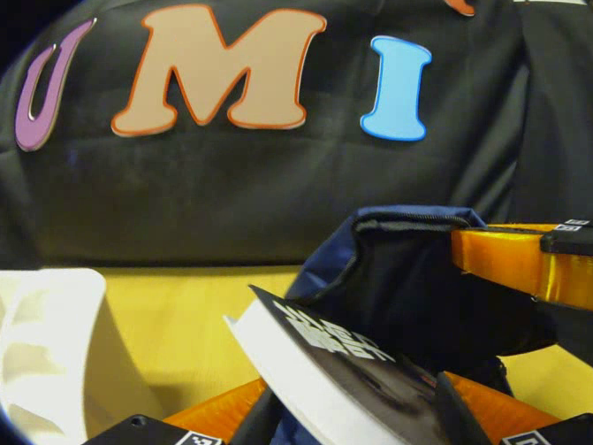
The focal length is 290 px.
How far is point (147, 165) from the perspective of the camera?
0.470m

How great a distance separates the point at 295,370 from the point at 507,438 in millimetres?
83

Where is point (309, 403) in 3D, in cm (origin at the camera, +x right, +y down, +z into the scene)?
(0.1, 7.4, 8.4)

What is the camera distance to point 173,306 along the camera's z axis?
45.8 centimetres

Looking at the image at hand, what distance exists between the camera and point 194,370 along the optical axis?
32.1 centimetres

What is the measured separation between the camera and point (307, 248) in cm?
64.6

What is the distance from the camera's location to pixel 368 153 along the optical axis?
22.56 inches

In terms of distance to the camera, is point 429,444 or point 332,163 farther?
point 332,163

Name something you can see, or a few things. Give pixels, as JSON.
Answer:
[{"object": "thick black-covered paperback book", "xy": [342, 372]}, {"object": "navy fabric schoolbag", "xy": [414, 281]}]

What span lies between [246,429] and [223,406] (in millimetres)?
20

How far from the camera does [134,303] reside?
0.449 m

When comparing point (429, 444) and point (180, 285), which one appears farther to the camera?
point (180, 285)

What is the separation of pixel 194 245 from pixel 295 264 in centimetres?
24.5

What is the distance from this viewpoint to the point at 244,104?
467 millimetres

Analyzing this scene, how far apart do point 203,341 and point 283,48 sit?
0.570m

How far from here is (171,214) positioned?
533 mm

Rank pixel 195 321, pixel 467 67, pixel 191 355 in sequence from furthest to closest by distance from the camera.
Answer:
pixel 467 67 → pixel 195 321 → pixel 191 355

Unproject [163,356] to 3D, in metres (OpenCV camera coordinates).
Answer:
(-0.205, 0.205, 0.336)
